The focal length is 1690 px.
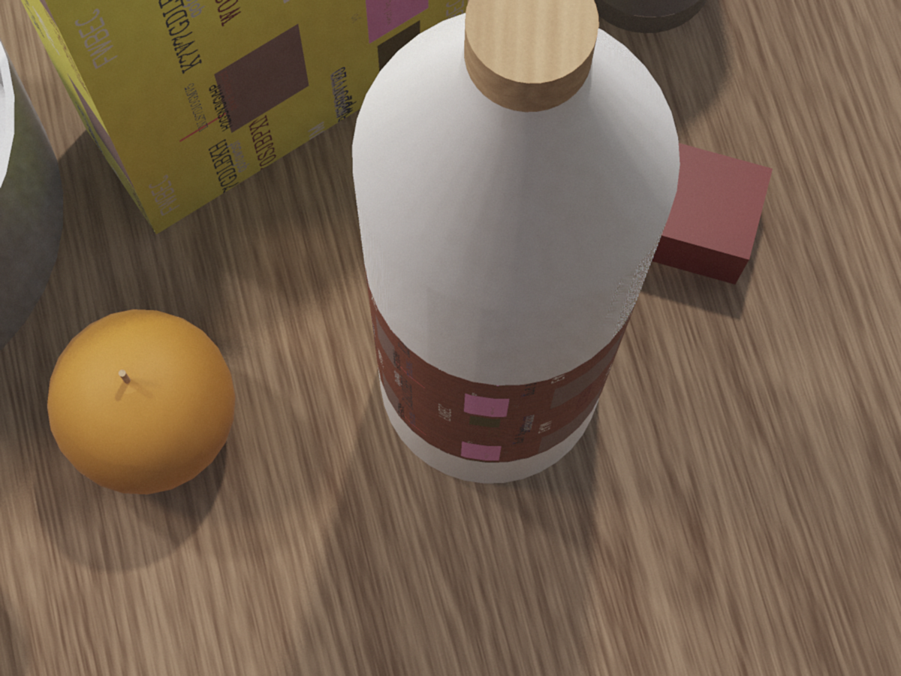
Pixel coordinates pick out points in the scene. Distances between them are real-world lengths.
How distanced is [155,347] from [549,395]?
160mm

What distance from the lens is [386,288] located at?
1.585ft

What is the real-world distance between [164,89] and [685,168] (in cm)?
20.9

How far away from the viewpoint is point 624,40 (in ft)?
2.358

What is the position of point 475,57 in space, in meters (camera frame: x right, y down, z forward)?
(0.006, -0.063, 0.378)

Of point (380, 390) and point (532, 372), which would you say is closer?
point (532, 372)

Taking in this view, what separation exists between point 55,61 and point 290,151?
115 mm

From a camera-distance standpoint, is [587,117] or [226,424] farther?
[226,424]

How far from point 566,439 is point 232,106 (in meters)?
0.177

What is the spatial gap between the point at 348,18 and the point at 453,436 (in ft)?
0.529

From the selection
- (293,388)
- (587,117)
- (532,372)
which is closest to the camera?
(587,117)

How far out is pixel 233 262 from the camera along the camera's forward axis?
0.690 metres

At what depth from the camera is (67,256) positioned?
0.690 metres

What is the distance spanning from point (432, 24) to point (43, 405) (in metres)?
0.217

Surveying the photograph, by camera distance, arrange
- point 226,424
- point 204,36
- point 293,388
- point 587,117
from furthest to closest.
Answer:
point 293,388 > point 226,424 > point 204,36 > point 587,117

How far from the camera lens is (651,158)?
43.6 centimetres

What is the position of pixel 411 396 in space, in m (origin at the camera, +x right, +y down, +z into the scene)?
(-0.013, 0.020, 0.578)

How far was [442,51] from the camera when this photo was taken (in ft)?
1.374

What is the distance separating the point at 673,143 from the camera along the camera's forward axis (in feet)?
1.482

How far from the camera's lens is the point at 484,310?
0.444 meters

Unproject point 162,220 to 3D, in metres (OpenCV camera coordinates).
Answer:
(-0.116, -0.047, 0.684)

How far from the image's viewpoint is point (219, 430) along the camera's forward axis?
24.75 inches

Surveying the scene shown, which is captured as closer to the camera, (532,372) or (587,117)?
(587,117)
